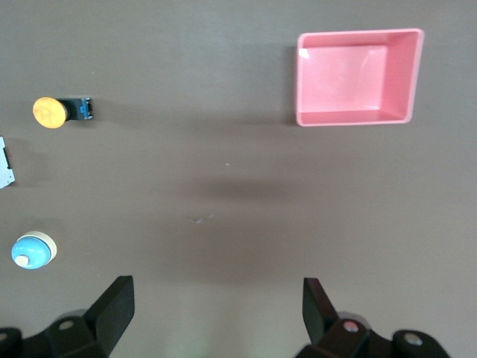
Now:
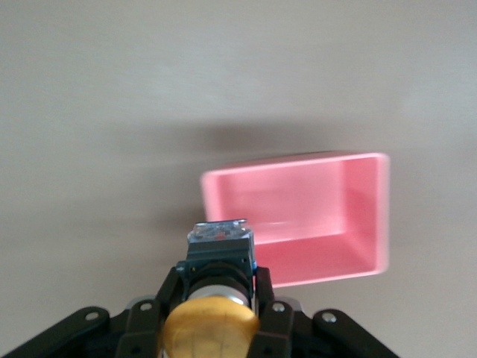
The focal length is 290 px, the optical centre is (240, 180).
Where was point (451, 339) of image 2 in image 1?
[448, 205]
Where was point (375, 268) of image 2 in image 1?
[404, 118]
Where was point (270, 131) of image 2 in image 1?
[336, 20]
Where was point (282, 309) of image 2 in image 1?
on the gripper
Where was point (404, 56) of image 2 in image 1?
out of view
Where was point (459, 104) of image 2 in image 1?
out of view
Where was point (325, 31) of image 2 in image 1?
out of view
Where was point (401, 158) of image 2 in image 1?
[432, 50]
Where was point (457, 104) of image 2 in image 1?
out of view
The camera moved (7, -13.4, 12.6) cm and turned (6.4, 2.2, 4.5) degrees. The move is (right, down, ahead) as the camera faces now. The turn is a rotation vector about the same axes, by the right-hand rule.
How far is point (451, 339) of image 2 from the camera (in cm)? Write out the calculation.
Same point in image 1: (448, 205)
Lens distortion: small
With the camera's turn undone = (448, 205) rotated by (-6.4, -2.2, -4.5) degrees = (437, 221)
Shift in y = 221 - 339 = -118 px
Pixels from centre = 221 - 180 = 41 px
Depth = (focal length * move down - pixels from centre * move ahead) / shift = (290 * (-13.4) - 41 * 12.6) / (-118) = (-3886 - 516.6) / (-118) = -4402.6 / (-118) = 37.3 cm
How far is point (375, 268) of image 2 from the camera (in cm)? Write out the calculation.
Same point in image 1: (404, 118)
Lens distortion: small
With the camera's turn undone = (404, 118) rotated by (-6.4, -2.2, -4.5) degrees = (383, 140)
Shift in y = 140 - 268 = -128 px
Pixels from centre = 140 - 180 = -40 px
Depth = (focal length * move down - pixels from centre * move ahead) / shift = (290 * (-13.4) - (-40) * 12.6) / (-128) = (-3886 - (-504)) / (-128) = -3382 / (-128) = 26.4 cm
